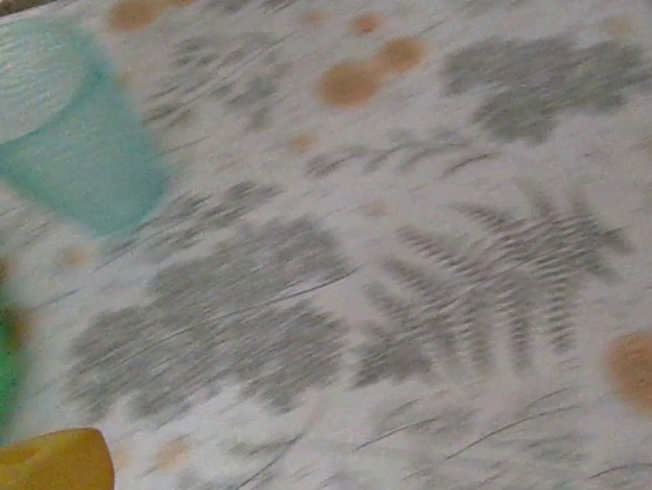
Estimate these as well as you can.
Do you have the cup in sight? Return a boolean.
true
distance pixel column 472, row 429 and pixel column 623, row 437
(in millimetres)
67
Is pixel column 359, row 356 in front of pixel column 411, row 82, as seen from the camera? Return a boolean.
true
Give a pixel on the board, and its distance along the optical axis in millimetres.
not in this picture
